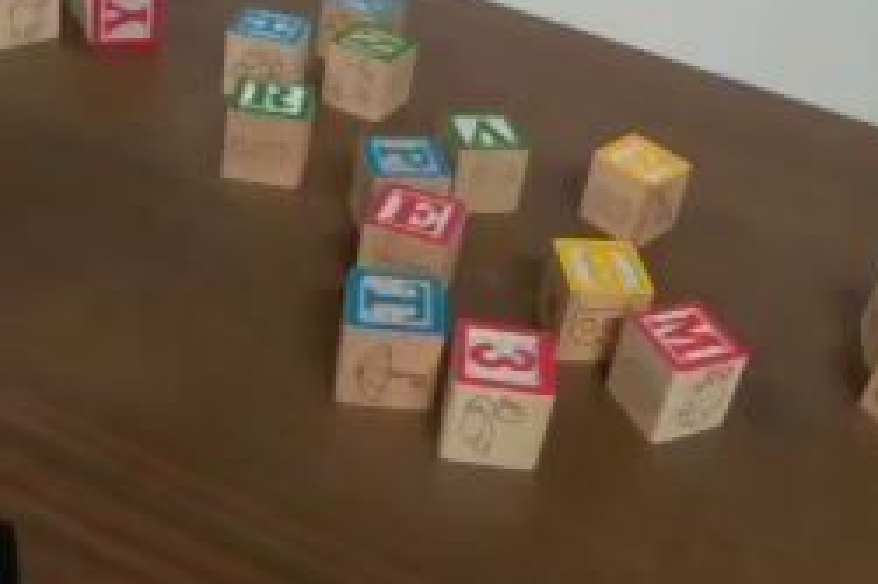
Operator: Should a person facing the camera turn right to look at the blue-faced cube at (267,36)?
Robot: yes
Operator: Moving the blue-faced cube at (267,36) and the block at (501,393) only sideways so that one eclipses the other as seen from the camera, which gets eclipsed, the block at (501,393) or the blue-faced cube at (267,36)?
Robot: the blue-faced cube
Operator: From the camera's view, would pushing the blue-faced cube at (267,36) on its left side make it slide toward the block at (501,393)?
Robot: yes
